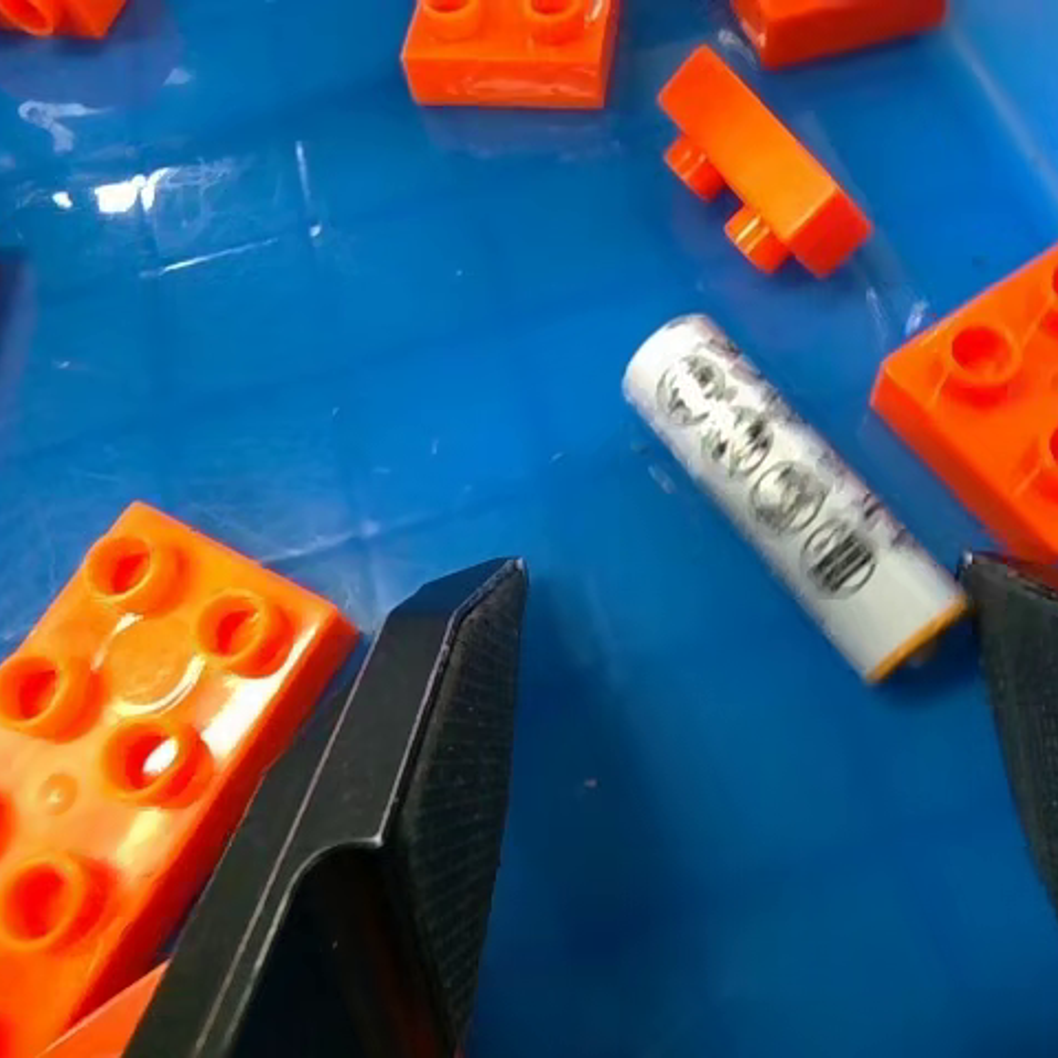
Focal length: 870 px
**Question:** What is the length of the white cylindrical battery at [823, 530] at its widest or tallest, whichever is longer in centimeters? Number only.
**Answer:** 4.7

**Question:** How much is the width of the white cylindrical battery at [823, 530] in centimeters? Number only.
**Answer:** 1.4

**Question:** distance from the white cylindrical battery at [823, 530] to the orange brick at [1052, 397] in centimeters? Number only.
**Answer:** 3.3

